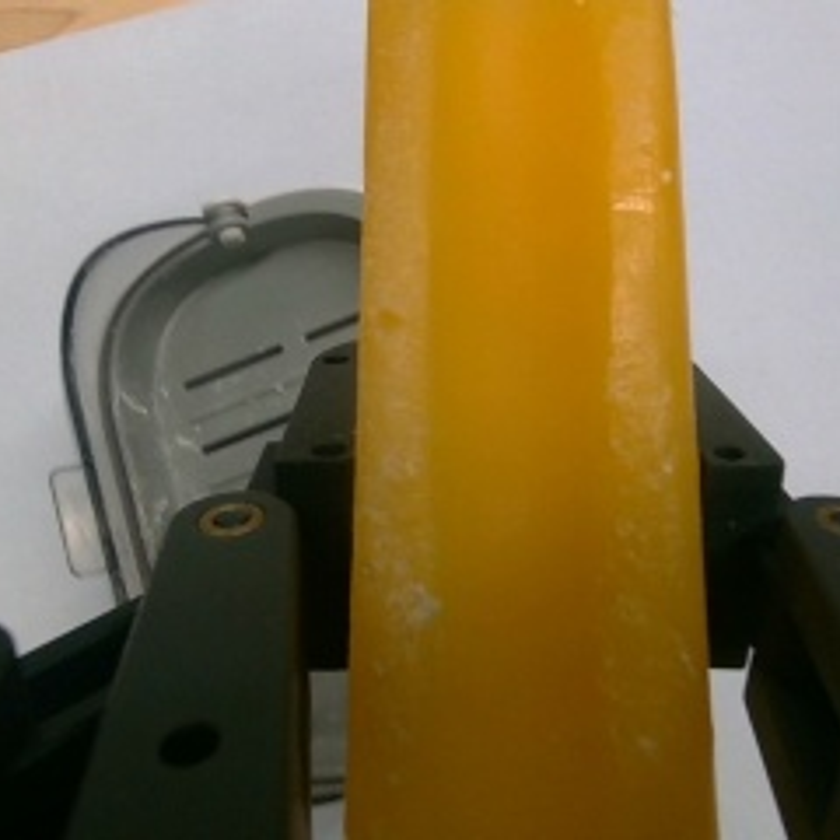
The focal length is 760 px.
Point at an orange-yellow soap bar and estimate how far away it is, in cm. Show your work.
Position in the image: (526, 610)
Endpoints: (358, 420), (691, 420)
Size in the image = 691 - 358 = 333 px
Physical size ≈ 3.3 cm
Depth = focal length * physical size / size in the image = 760 * 3.3 / 333 = 7.5 cm
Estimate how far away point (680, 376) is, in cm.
7.6
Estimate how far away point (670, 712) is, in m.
0.069
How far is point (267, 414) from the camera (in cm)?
17.7
